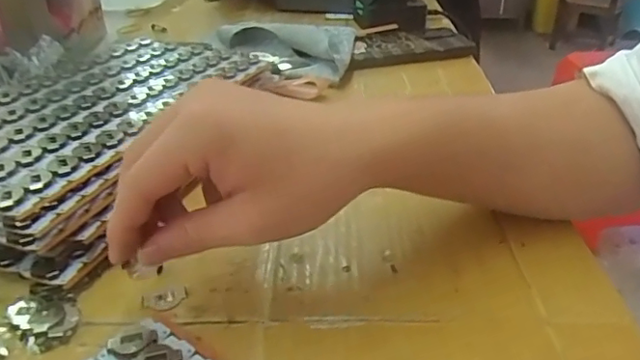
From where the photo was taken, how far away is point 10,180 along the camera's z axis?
1.063ft

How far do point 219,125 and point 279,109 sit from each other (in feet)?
0.089

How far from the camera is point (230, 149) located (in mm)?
239

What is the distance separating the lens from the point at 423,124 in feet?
0.933

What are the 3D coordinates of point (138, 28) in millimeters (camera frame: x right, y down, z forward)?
(-234, -197, 711)

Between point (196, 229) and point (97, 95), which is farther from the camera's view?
point (97, 95)

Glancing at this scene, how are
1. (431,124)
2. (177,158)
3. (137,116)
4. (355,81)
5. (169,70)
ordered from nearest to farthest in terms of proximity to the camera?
1. (177,158)
2. (431,124)
3. (137,116)
4. (169,70)
5. (355,81)

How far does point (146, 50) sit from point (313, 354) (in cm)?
34.8

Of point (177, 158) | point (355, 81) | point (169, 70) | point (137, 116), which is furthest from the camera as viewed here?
point (355, 81)

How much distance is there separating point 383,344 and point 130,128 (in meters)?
0.215

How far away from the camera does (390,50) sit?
57.6 cm

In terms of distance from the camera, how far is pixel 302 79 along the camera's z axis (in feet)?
1.688

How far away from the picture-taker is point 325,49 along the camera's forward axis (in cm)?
54.5

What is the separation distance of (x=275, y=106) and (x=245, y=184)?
3.7cm

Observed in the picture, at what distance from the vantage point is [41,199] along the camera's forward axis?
307mm

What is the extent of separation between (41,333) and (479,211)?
245 millimetres

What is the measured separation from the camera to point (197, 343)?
0.273 metres

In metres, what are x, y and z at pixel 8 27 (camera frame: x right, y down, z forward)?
(-0.280, -0.138, 0.499)

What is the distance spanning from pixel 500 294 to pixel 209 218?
154mm

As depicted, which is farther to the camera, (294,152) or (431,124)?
(431,124)

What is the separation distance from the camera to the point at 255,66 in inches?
18.38

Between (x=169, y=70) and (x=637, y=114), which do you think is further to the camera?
(x=169, y=70)

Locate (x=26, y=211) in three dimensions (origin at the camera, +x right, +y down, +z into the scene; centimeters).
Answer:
(-15.4, 1.6, 30.0)
